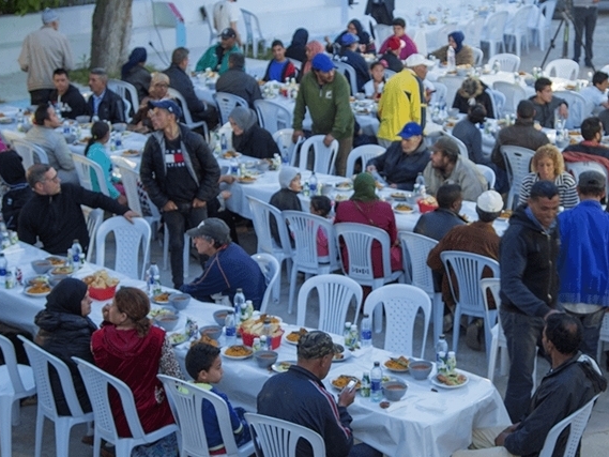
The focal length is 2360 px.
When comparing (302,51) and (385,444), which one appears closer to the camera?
(385,444)

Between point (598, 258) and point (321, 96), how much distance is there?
8.91 meters

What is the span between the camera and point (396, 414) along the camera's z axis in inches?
462

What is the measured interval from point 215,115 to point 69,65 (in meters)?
1.82

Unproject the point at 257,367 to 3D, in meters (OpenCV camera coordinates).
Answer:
(-0.26, 0.77, 12.99)

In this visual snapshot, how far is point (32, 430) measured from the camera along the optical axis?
14607mm

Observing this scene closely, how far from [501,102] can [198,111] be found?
3.50 m

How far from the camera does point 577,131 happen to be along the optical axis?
23.9m

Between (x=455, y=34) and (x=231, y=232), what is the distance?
38.8 ft

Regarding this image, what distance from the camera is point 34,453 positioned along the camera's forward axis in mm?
13958

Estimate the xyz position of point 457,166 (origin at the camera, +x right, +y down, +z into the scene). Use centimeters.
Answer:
(124, -50, 1912)

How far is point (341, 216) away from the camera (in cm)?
1750

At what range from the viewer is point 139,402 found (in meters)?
12.7

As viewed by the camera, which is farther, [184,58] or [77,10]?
[77,10]

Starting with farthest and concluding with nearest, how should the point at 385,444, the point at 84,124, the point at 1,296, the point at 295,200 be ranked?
the point at 84,124 > the point at 295,200 > the point at 1,296 > the point at 385,444

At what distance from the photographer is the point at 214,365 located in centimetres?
1210

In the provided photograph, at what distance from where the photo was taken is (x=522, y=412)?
539 inches

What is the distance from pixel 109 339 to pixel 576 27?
82.7 ft

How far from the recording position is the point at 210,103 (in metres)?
28.2

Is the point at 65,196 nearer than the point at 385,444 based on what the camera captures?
No

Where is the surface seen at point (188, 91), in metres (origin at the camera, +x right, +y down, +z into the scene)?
(-1.30, -1.54, 26.47)

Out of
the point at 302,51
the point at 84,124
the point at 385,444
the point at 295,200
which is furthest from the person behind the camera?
the point at 302,51

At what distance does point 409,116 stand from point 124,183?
11.6 ft
